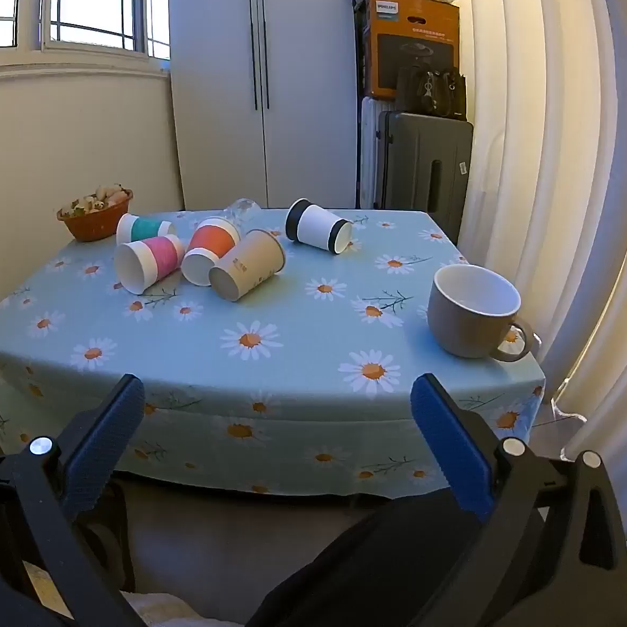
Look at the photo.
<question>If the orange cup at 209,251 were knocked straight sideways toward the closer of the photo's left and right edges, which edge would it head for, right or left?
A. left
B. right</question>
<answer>A. left</answer>
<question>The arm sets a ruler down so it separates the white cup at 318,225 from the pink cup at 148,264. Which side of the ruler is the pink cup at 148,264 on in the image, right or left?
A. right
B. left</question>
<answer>B. left</answer>
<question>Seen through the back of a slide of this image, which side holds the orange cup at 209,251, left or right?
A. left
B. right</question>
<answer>B. right</answer>
